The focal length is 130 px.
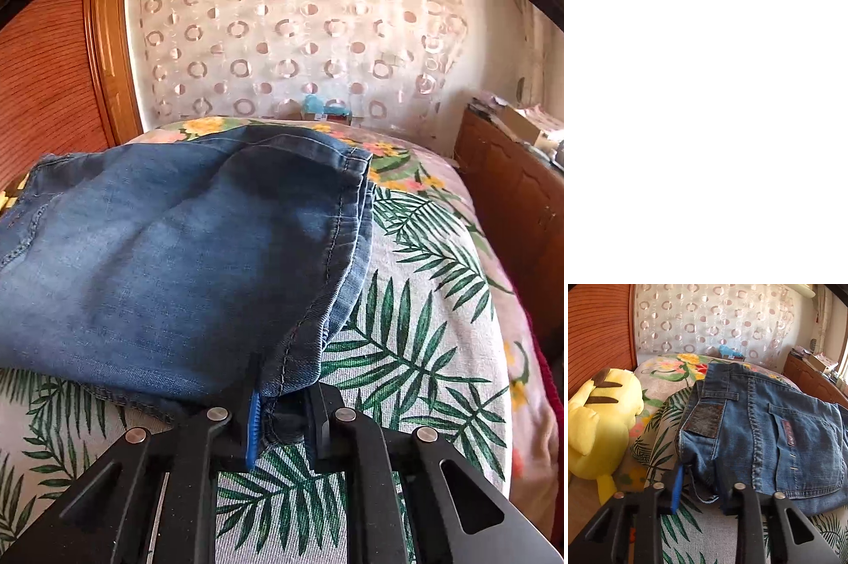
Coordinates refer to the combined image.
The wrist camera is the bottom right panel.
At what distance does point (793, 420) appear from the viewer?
184mm

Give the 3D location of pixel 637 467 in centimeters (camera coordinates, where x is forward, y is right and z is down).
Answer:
(32.6, -19.8, 12.3)

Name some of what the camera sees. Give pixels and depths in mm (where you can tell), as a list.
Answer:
- yellow plush toy (595, 426): 206 mm
- wooden headboard (584, 338)

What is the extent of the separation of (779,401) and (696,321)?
5.685ft

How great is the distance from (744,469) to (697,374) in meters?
0.782

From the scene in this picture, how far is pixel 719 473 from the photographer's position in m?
0.092

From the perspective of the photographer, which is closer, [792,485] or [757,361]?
[792,485]

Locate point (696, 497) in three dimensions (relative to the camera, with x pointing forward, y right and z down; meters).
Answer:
(0.105, -0.009, 0.065)

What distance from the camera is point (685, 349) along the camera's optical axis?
1.611 metres

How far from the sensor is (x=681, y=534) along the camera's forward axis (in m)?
0.078

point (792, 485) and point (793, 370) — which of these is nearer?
point (792, 485)

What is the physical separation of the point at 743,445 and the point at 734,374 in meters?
0.125

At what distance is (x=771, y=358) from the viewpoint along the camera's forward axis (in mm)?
1708

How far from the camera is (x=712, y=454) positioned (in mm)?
129

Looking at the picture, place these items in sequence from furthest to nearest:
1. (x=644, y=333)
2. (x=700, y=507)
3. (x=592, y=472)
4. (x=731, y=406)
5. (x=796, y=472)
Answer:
(x=644, y=333) → (x=592, y=472) → (x=731, y=406) → (x=796, y=472) → (x=700, y=507)

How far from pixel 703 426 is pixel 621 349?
83.3 centimetres

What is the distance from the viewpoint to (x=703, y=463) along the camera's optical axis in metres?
0.117

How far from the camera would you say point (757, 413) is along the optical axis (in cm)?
18.1
